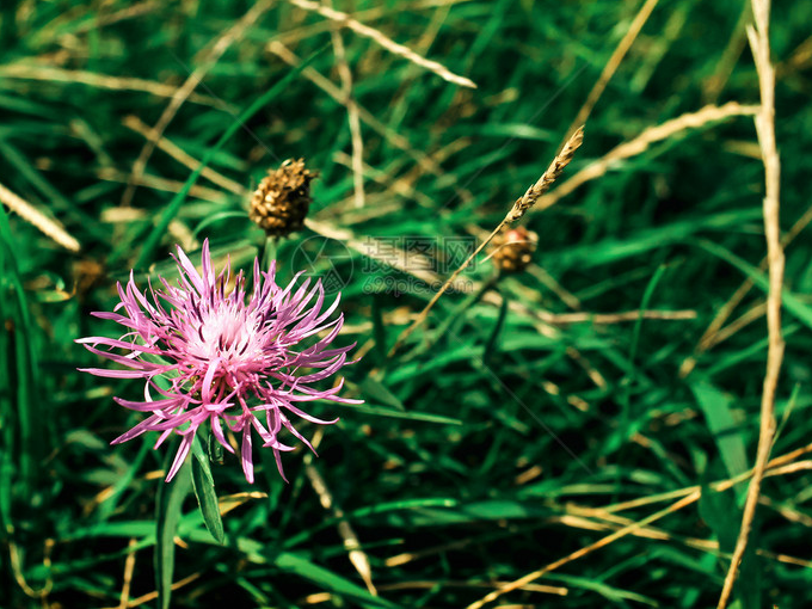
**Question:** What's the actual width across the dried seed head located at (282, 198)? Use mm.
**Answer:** 11 millimetres

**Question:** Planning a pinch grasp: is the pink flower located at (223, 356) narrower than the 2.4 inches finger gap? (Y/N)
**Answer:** Y

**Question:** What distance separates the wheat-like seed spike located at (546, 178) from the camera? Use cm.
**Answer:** 14.2 centimetres

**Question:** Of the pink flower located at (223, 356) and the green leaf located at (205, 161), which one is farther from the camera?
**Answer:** the green leaf

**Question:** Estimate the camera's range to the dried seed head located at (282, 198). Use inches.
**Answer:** 6.5 inches

